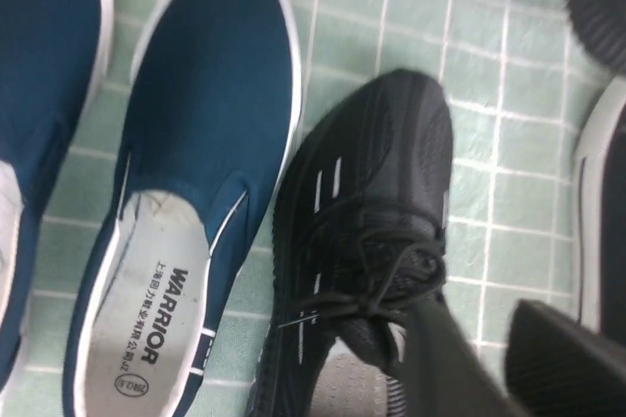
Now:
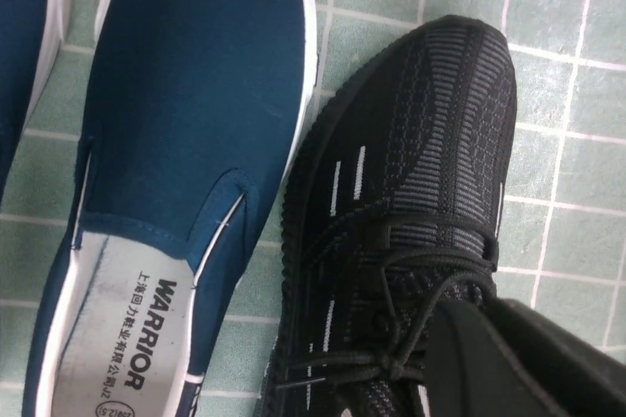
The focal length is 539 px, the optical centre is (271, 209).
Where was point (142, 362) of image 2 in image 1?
[156, 339]
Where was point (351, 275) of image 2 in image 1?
[333, 252]
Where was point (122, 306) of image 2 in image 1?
[142, 290]
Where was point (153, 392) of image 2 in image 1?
[165, 365]
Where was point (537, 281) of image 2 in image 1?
[483, 290]
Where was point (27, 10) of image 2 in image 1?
[88, 47]
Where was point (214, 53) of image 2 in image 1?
[228, 80]
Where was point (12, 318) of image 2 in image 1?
[43, 307]
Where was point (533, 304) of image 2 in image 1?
[481, 311]
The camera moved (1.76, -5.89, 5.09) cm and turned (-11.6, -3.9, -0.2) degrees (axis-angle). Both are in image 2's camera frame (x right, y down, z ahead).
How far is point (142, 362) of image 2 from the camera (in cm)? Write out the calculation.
In image 1: (156, 339)
Lens distortion: small
With the camera's turn undone = (156, 339) rotated by (11.6, 3.9, 0.2) degrees = (196, 226)
Disparity in y = 226 - 362 = -136 px
Pixels from centre = 226 - 209 = 17 px
Depth = (focal length * move down - pixels from centre * move ahead) / disparity = (539 * (-5.89) - 17 * 5.09) / (-136) = (-3174.71 - 86.53) / (-136) = -3261.24 / (-136) = 24.0 cm
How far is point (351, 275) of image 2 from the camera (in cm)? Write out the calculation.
In image 1: (333, 252)
Lens distortion: small
With the camera's turn undone = (333, 252) rotated by (11.6, 3.9, 0.2) degrees = (371, 143)
Disparity in y = 143 - 275 = -132 px
Pixels from centre = 143 - 209 = -66 px
Depth = (focal length * move down - pixels from centre * move ahead) / disparity = (539 * (-5.89) - (-66) * 5.09) / (-132) = (-3174.71 - (-335.94)) / (-132) = -2838.77 / (-132) = 21.5 cm
